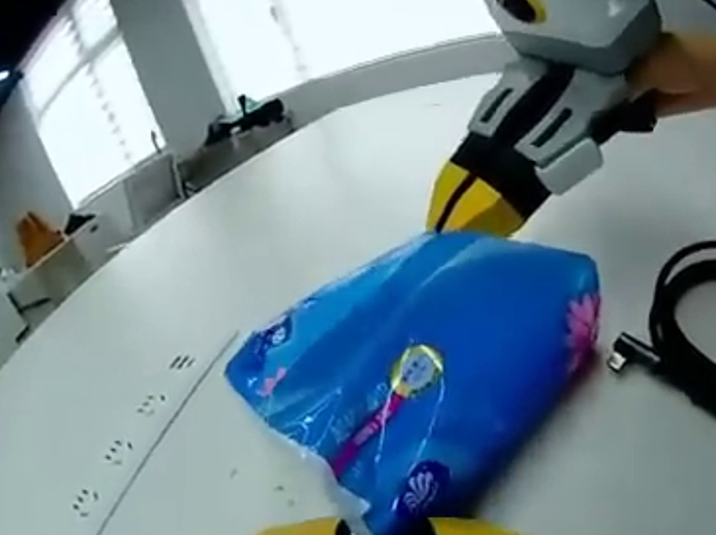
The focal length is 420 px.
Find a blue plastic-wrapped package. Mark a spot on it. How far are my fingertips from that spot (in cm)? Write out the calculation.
Where the fingertips would meet: pixel (387, 484), depth ≈ 12.4 cm
Blue plastic-wrapped package: pixel (416, 367), depth ≈ 13.7 cm
Forward = object depth - fingertip depth = 13.7 - 12.4 = 1.3 cm
Right of the fingertips ≈ 1.0 cm
Down from the fingertips ≈ -3.6 cm
Distance = sqrt(forward^2 + right^2 + down^2) = sqrt(1.3^2 + 1.0^2 + (-3.6)^2) = 4.0 cm
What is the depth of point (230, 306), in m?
0.33
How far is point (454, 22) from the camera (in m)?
1.73
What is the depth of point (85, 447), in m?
0.24
